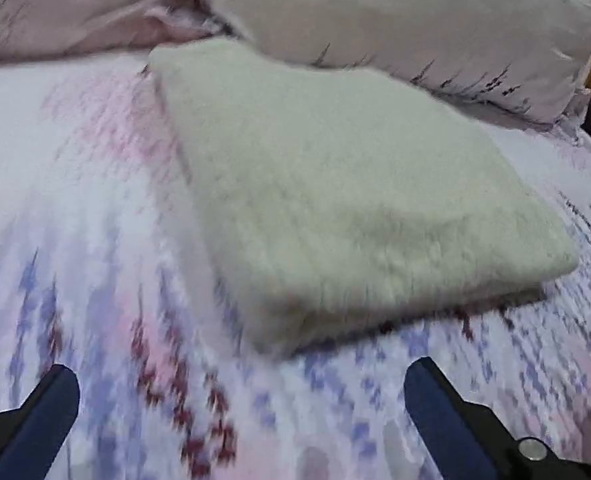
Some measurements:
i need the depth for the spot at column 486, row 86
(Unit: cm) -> 42.4
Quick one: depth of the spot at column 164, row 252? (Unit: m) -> 0.187
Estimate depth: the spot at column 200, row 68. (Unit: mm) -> 225
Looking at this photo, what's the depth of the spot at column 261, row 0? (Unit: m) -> 0.316
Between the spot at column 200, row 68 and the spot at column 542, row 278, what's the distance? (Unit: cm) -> 24.3
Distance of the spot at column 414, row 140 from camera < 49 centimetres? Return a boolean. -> true
